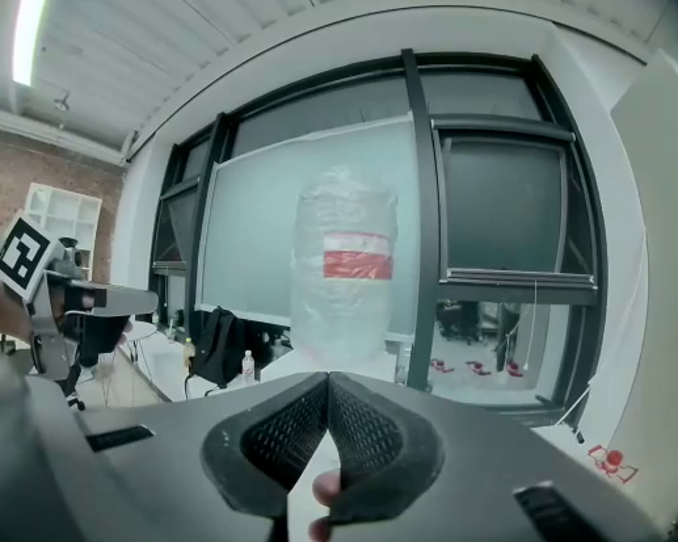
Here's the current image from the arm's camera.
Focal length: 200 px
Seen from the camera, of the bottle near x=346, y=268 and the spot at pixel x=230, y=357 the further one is the spot at pixel x=230, y=357.
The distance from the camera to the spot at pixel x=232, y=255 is 52.9 inches.
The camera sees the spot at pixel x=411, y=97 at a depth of 35.1 inches.
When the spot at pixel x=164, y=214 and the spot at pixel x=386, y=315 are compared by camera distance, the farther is the spot at pixel x=164, y=214.
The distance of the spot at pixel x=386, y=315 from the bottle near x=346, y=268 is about 5.9 inches.
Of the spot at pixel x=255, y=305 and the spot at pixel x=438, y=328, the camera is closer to the spot at pixel x=438, y=328.
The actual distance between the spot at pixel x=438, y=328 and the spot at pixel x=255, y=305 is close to 43.7 inches.
